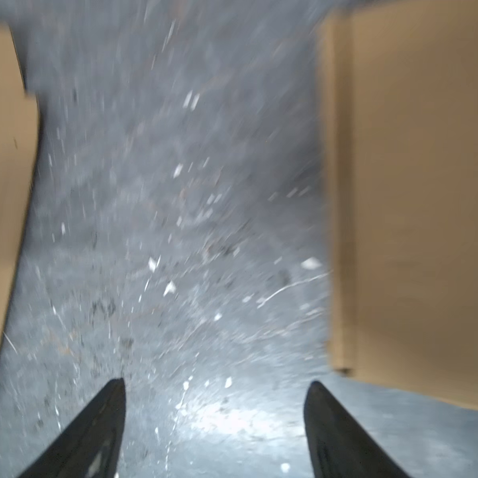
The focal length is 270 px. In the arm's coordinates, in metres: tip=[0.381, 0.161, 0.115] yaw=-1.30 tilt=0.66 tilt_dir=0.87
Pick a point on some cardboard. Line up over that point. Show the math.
Cardboard: at (469, 98)
Going straight down, the gripper lands at: (269, 325)
Gap right in the image ≈ 0.094 m
Gap up in the image ≈ 0.105 m
Image right, in the arm's axes = (cos(yaw), sin(yaw)) = (cos(-1.30), sin(-1.30)) = (0.267, -0.964)
Image up, in the arm's axes = (-sin(yaw), cos(yaw)) = (0.964, 0.267)
Move = gap right × image right + gap up × image up = 0.094 × (0.267, -0.964) + 0.105 × (0.964, 0.267) = (0.126, -0.063) m
Goal = tip + move = (0.381, 0.161) + (0.126, -0.063) = (0.507, 0.098) m
Distance to move = √(0.126² + (-0.063)²) = 0.141 m
Lined up already (within 0.02 m)? 0.141 ≥ 0.02, so no
